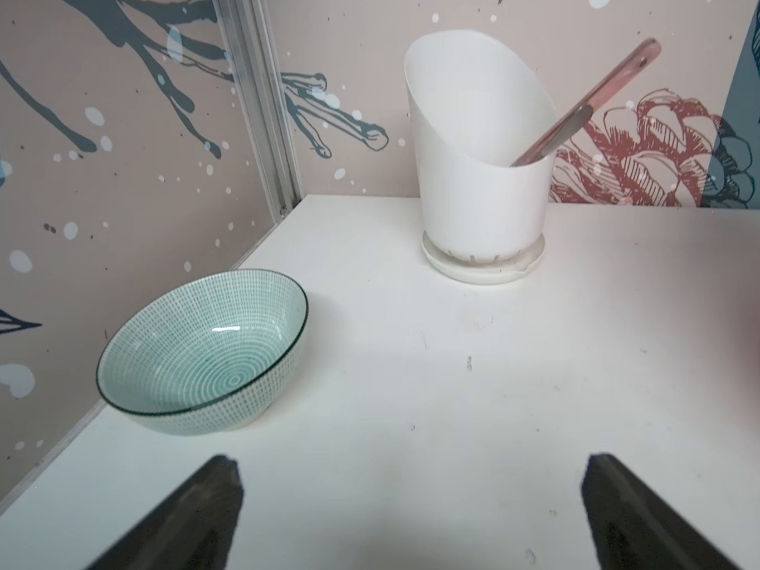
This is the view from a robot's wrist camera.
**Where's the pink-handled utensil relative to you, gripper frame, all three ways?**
Right 12.7cm, up 6.6cm and forward 21.0cm

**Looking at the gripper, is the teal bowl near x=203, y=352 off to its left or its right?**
Left

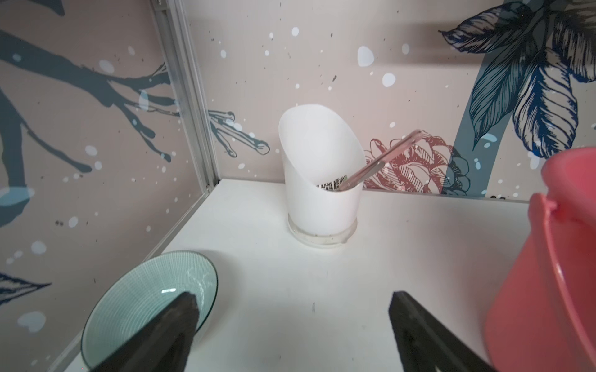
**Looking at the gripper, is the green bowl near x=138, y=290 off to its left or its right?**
Left

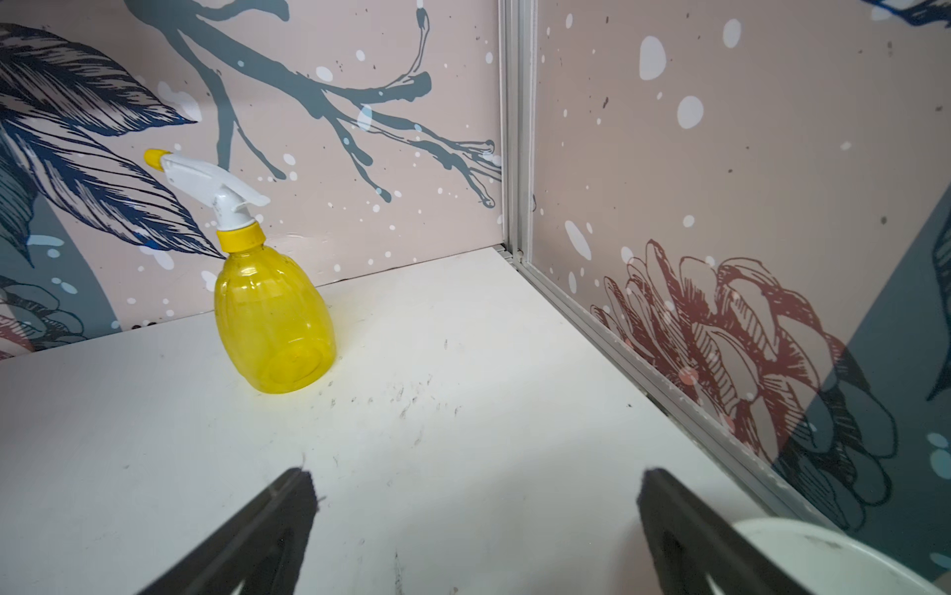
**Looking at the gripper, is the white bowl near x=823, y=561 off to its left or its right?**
Right

